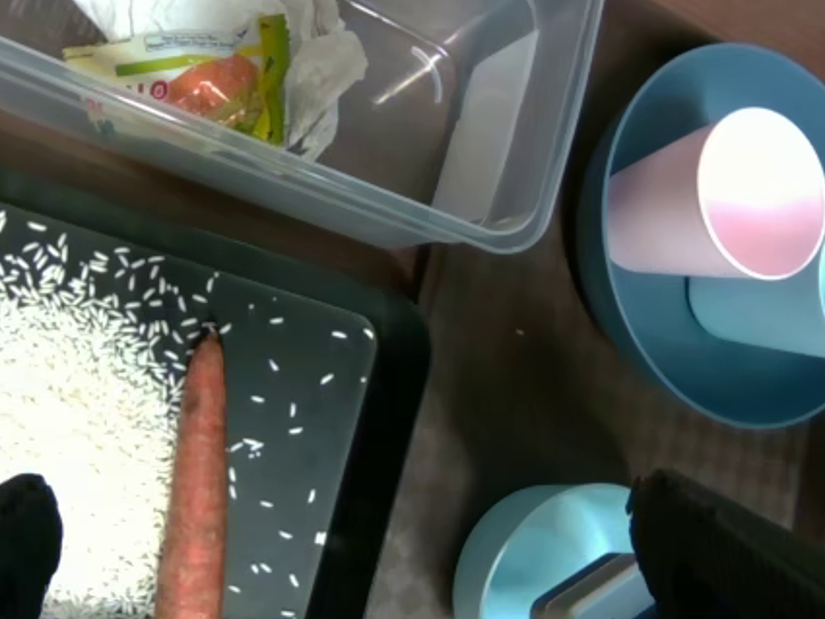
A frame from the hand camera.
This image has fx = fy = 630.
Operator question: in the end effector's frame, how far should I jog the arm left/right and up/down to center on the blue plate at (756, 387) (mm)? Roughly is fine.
229 mm right / 131 mm down
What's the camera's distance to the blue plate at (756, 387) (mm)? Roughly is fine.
344 mm
